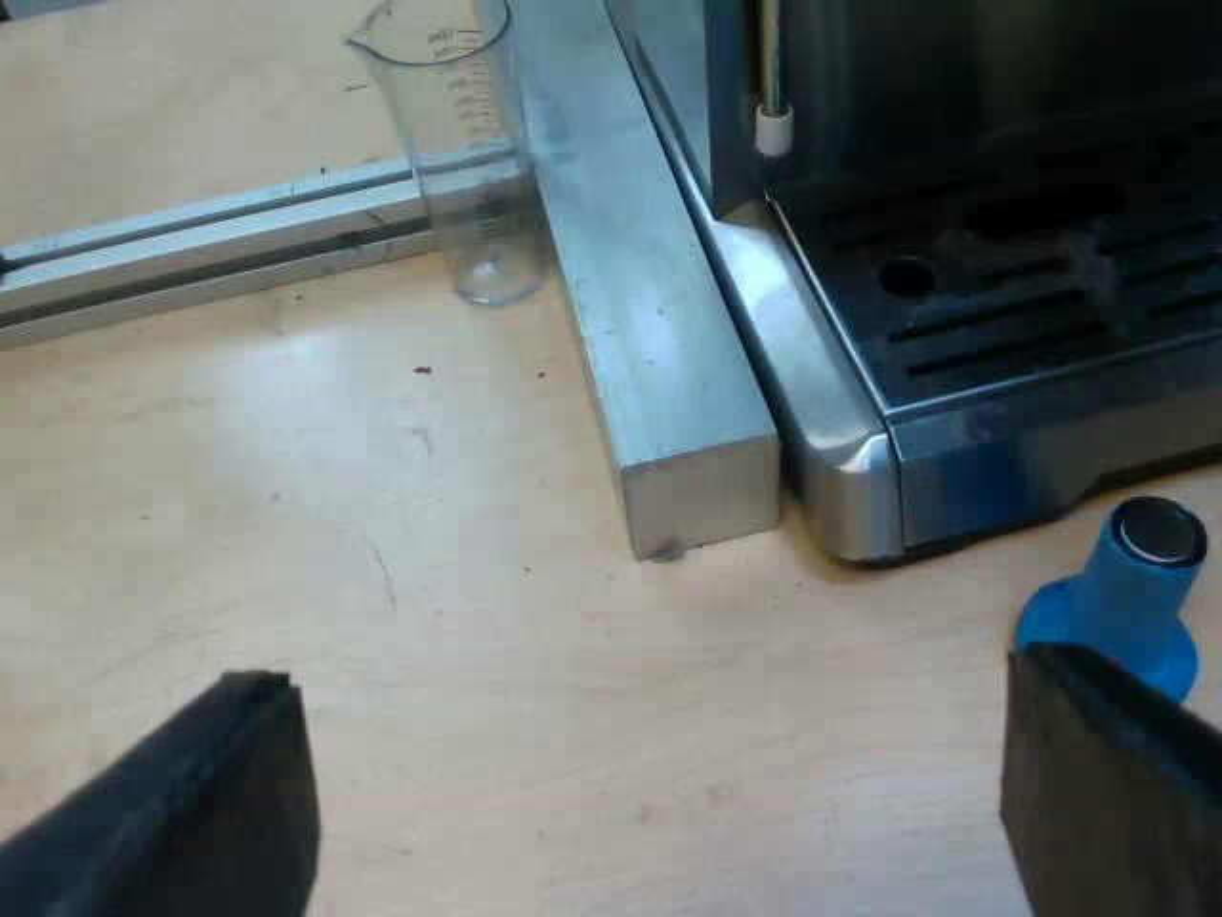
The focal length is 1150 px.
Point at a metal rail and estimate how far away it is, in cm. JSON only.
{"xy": [210, 239], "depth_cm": 47.7}
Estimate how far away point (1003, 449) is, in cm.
34.9
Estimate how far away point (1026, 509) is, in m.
0.371
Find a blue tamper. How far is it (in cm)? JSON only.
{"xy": [1123, 597], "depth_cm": 30.6}
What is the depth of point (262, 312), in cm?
49.0
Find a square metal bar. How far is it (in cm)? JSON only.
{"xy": [640, 323], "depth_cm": 39.1}
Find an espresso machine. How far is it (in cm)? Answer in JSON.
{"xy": [993, 287], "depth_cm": 37.7}
